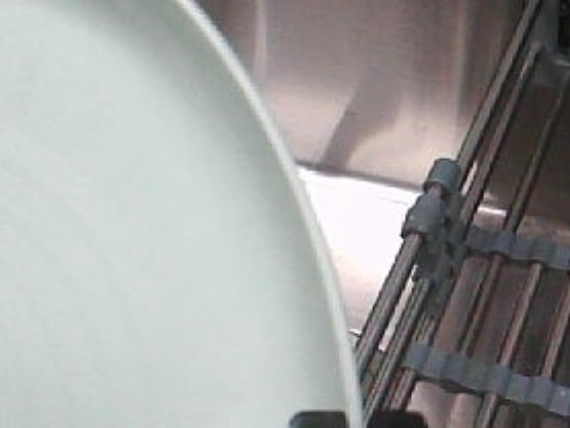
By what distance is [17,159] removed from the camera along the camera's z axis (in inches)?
6.63

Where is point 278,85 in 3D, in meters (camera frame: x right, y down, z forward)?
(-0.004, -0.077, 0.613)

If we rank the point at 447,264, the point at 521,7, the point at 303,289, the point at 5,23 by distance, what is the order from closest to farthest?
the point at 303,289 → the point at 5,23 → the point at 447,264 → the point at 521,7

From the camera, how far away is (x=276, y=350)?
5.82 inches

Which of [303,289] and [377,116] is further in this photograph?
[377,116]

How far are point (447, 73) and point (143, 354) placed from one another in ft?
1.414

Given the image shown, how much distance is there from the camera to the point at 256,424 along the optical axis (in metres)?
0.146

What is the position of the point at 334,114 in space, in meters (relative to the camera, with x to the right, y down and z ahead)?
(0.030, -0.061, 0.616)

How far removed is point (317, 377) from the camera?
0.472ft

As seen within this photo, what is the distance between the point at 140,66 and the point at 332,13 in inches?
16.78

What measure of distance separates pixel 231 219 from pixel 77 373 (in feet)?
0.110

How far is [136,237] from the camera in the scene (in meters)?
0.158

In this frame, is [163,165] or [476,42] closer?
[163,165]

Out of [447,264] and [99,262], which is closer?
[99,262]

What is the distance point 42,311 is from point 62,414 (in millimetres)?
16

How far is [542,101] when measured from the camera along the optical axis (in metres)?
0.501

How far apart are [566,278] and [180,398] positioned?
310 millimetres

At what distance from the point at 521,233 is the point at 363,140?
17.6 cm

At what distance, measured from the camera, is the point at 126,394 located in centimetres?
15.4

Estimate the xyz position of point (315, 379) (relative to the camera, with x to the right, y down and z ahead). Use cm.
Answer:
(0.4, 2.4, 14.4)

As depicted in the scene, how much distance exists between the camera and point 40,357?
16.1 centimetres

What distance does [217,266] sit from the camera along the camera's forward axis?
154 mm

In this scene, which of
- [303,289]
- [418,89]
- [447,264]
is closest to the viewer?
[303,289]
